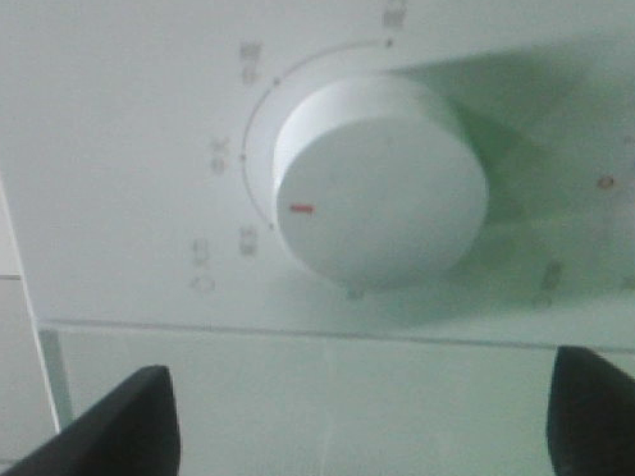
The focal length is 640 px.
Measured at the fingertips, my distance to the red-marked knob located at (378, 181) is 0.043 m.
